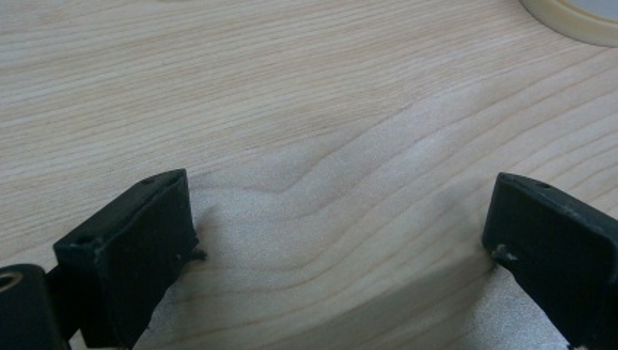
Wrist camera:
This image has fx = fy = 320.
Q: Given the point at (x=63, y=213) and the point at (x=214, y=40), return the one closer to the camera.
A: The point at (x=63, y=213).
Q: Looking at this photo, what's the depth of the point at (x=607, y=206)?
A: 13.3 centimetres.
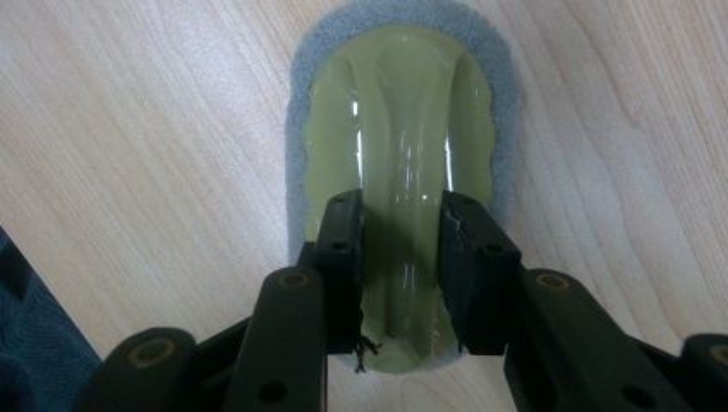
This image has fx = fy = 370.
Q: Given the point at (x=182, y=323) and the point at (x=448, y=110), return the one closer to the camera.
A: The point at (x=448, y=110).
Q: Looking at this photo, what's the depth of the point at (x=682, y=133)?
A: 14.1 centimetres.
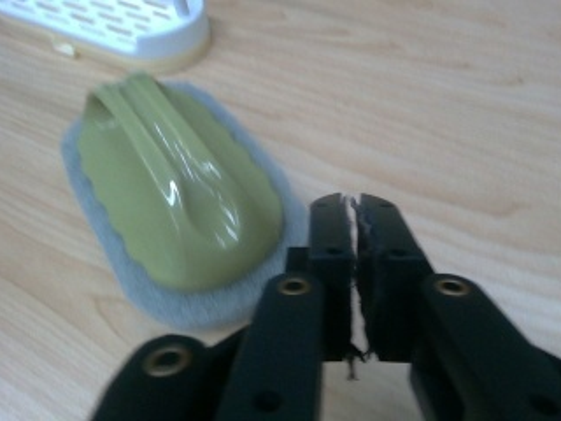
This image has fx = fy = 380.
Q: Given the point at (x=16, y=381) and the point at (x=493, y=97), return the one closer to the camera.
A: The point at (x=16, y=381).
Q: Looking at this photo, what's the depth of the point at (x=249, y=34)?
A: 26.7 centimetres.
